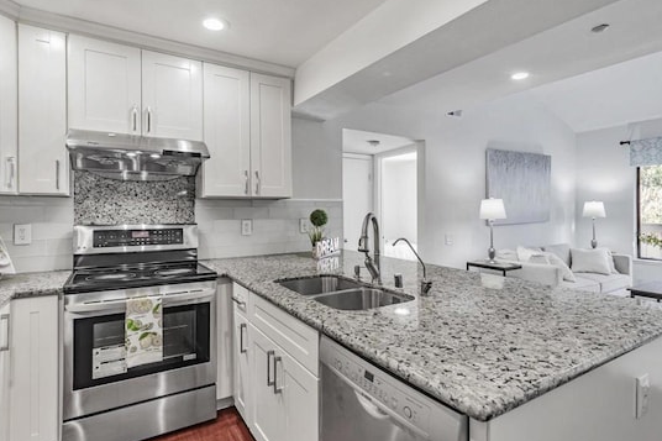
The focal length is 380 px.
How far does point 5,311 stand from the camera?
173cm

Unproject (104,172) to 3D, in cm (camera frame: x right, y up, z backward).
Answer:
(-146, 31, -241)

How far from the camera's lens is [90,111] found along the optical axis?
2.24 m

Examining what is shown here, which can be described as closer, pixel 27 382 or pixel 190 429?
pixel 27 382

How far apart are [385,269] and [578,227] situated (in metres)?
5.36

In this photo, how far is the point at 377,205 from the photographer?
16.7 ft

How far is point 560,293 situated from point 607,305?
0.71 ft

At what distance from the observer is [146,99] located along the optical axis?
2408mm

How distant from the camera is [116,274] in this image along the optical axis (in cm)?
224

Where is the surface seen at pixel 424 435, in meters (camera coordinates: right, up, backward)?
(0.21, -0.49, -0.88)

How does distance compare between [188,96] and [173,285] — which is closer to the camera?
[173,285]

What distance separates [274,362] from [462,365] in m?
0.98

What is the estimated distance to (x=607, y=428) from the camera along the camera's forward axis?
1.10 metres

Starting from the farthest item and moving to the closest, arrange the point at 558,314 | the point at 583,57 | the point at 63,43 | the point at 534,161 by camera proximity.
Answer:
the point at 534,161
the point at 583,57
the point at 63,43
the point at 558,314

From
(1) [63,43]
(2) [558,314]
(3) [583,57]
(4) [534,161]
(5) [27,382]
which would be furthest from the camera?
(4) [534,161]

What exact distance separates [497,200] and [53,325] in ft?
14.1

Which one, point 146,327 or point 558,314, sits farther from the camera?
point 146,327

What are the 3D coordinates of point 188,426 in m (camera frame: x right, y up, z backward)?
(-0.84, -1.21, -2.23)

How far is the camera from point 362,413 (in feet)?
3.64

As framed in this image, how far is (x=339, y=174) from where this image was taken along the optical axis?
11.6 feet

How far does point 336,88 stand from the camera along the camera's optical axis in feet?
8.31

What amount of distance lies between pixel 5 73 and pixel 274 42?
151 centimetres

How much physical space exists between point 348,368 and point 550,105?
6039mm
